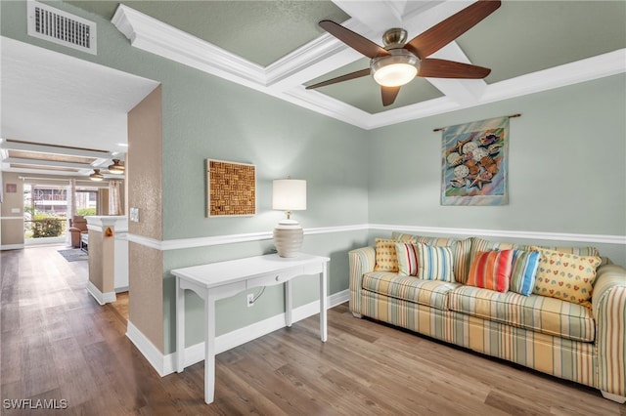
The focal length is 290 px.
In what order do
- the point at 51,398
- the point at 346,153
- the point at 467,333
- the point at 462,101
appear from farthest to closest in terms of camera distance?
the point at 346,153 → the point at 462,101 → the point at 467,333 → the point at 51,398

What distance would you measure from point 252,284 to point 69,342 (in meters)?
1.92

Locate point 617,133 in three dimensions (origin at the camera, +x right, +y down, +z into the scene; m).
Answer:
(2.59, -0.64, 2.43)

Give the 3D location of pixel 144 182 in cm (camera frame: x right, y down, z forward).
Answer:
(-142, -22, 239)

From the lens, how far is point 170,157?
2.16m

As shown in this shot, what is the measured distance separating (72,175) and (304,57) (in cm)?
989

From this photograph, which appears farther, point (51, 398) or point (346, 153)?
point (346, 153)

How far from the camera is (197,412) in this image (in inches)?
67.4

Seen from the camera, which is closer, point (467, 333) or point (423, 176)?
point (467, 333)

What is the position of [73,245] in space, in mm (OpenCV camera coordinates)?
(-6975, 1098, 8320)

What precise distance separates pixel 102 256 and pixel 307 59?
3.48 meters

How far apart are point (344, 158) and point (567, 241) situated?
2.42 meters

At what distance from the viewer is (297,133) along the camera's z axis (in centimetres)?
311

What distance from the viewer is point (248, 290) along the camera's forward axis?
8.69ft

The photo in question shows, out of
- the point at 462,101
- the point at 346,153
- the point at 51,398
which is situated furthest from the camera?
the point at 346,153

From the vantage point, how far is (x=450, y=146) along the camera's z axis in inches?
131

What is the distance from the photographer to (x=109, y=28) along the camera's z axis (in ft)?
6.16

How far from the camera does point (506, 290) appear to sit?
237 cm

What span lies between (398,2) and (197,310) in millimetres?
2538

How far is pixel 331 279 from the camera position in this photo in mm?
3527

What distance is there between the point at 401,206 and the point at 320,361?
2234mm

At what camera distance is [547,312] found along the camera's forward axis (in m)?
2.01
